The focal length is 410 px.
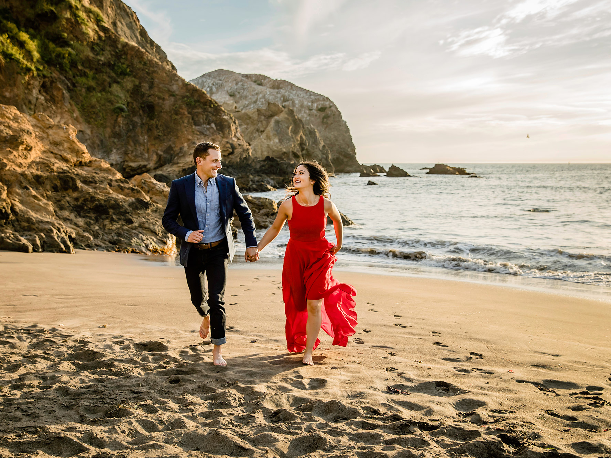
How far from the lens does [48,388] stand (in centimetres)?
274

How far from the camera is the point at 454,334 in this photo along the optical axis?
4534 mm

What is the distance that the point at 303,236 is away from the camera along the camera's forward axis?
3.61m

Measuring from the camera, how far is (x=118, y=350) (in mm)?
3523

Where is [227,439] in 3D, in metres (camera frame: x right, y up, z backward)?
(-0.43, -1.16, -2.28)

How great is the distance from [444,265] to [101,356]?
8.32 m

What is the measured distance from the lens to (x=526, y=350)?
13.3 ft

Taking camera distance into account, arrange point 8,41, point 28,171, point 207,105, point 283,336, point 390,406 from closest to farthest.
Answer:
point 390,406 < point 283,336 < point 28,171 < point 8,41 < point 207,105

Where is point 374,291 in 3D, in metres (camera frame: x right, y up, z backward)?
(1.13, -1.02, -6.73)

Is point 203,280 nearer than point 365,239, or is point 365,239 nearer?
point 203,280

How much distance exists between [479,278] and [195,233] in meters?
7.00

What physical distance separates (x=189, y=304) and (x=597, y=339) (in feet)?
15.7

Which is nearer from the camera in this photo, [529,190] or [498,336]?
[498,336]

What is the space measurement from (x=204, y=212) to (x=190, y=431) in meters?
1.68

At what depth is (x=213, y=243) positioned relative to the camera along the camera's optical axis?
11.1ft

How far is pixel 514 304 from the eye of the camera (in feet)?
20.3

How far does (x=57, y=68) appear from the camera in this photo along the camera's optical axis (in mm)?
23612

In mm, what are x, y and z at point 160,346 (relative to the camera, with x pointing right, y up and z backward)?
(-1293, -1047, -3679)

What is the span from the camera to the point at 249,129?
65194mm

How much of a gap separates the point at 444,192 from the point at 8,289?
36.8 m

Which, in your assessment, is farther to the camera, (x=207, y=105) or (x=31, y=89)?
(x=207, y=105)

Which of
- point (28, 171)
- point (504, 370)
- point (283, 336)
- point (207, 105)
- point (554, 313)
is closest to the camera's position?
point (504, 370)

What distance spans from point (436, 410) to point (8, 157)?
10.1 meters
